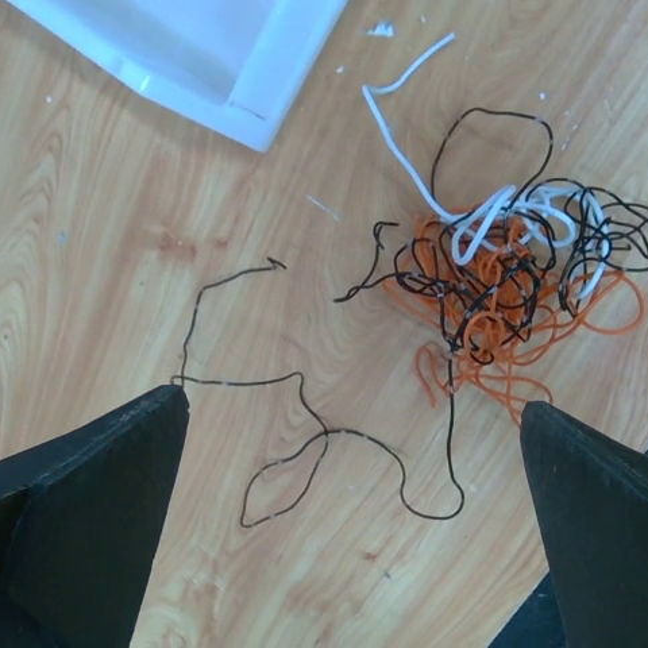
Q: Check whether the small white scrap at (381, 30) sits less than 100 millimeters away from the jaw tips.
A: No
